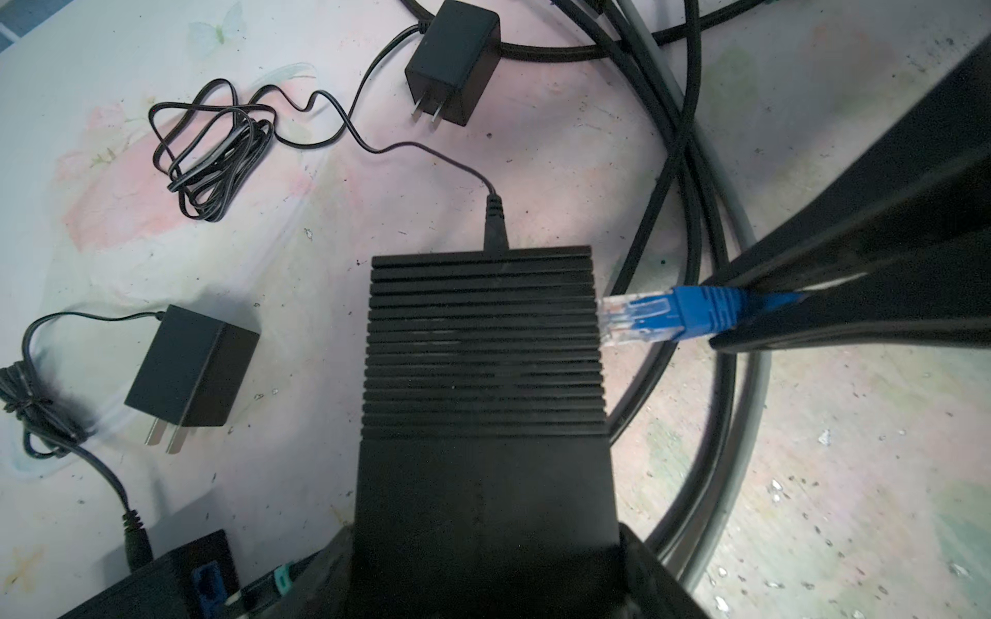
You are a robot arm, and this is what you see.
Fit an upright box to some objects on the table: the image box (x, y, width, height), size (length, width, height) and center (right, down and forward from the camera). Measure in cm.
1. black network device: [125, 305, 134, 122]; [4.7, 3.7, 2.6]; [-14.9, 2.8, 17.0] cm

